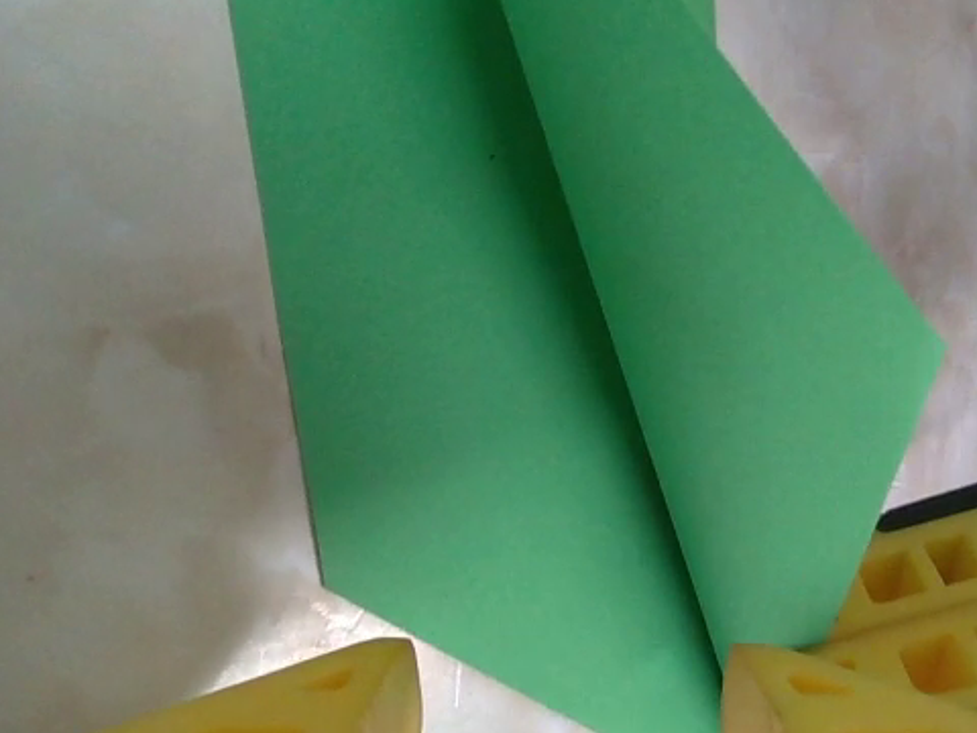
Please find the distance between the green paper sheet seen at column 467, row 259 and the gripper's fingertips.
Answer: Distance is 6.1 centimeters.
